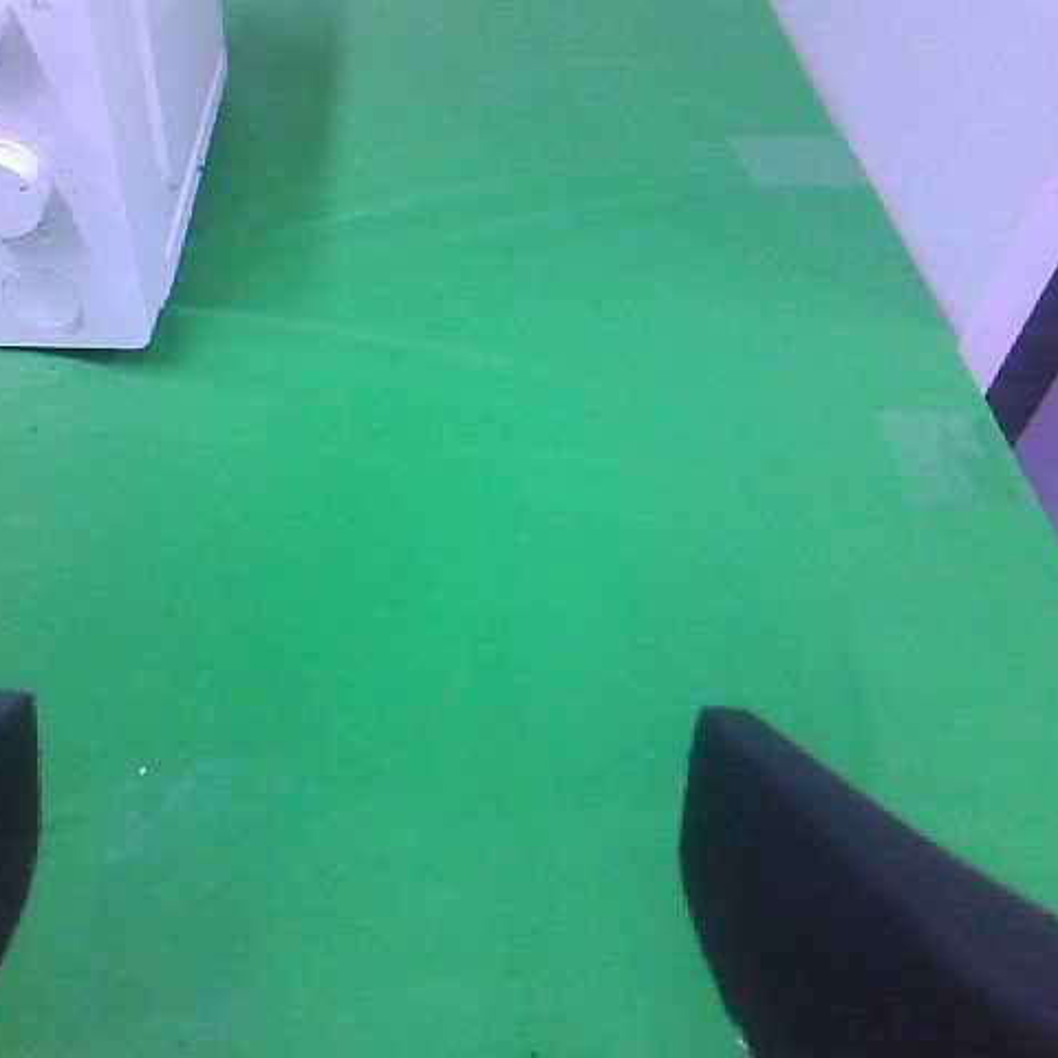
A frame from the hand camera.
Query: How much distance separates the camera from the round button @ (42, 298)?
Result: about 20 inches
